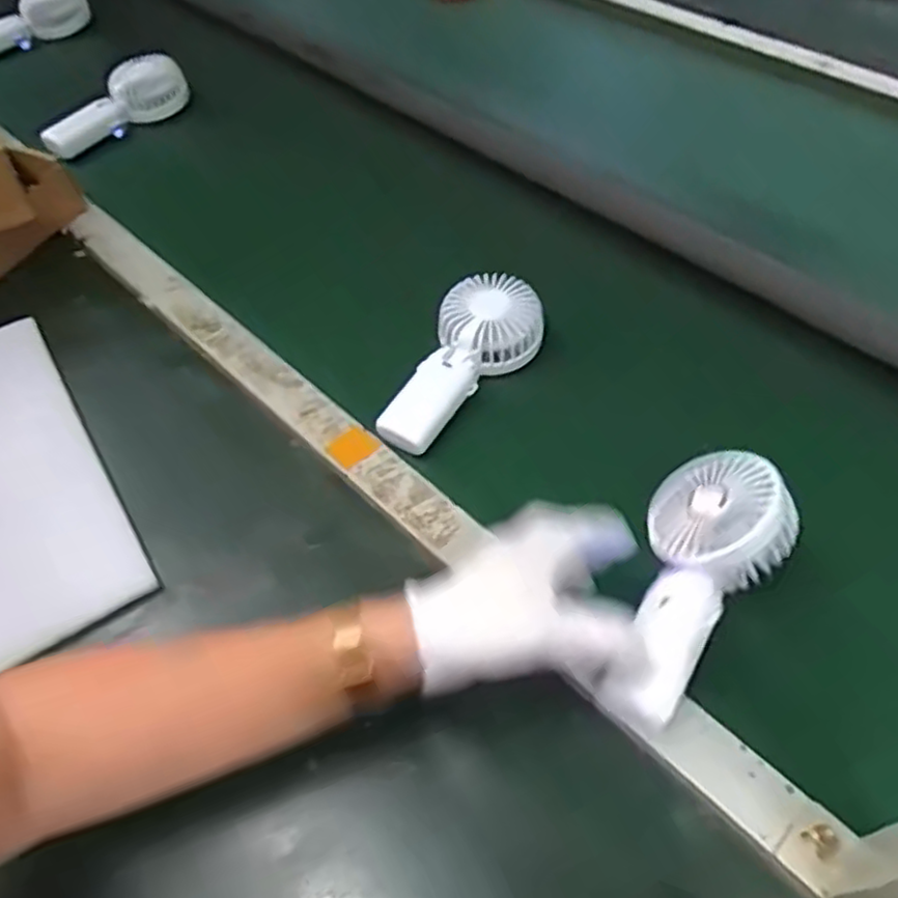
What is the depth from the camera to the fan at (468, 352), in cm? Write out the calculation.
Opposite edges: (516, 276), (417, 456)
Physical span across the line of sight ≈ 17.4 cm
Apparent span = √((516 − 417)² + (456 − 276)²) = 205 px
Focal length ≈ 730 px
Distance = focal length × physical span / apparent span = 730 × 17.4 / 205 = 62.0 cm
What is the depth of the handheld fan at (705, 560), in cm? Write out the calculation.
Opposite edges: (768, 460), (596, 697)
Physical span across the line of sight ≈ 18.1 cm
Apparent span = √((768 − 596)² + (697 − 460)²) = 293 px
Distance = focal length × physical span / apparent span = 730 × 18.1 / 293 = 45.1 cm
